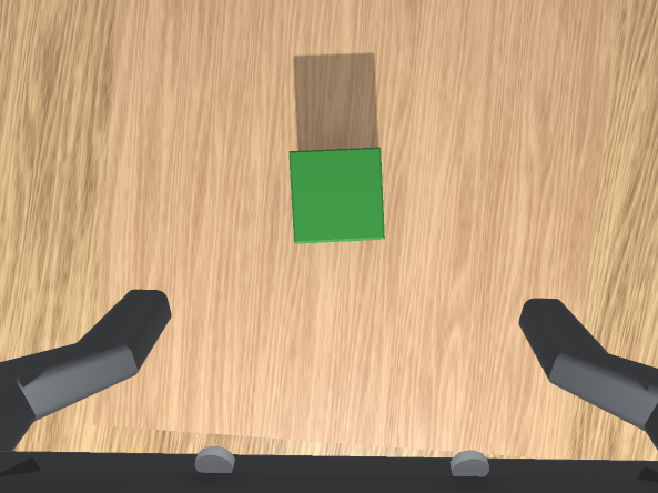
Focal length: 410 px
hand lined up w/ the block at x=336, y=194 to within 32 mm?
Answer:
yes
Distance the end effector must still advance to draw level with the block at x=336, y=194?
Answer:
approx. 106 mm
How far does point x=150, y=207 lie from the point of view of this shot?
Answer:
approx. 239 mm
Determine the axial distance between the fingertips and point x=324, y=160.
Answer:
approx. 114 mm
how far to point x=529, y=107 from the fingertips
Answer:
approx. 204 mm
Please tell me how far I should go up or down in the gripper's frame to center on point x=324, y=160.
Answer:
3 mm up
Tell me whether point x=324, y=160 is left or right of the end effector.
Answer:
left
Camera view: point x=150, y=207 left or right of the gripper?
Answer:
left
